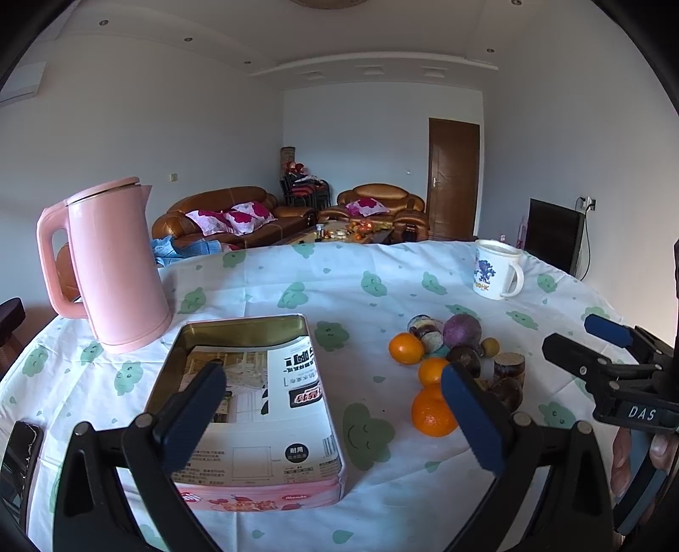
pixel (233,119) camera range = 2.90 m
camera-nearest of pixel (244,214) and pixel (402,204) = pixel (244,214)
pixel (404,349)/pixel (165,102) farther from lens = pixel (165,102)
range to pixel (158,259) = 1.11 m
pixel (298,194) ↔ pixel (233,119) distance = 1.61 m
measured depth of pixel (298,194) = 3.91 m
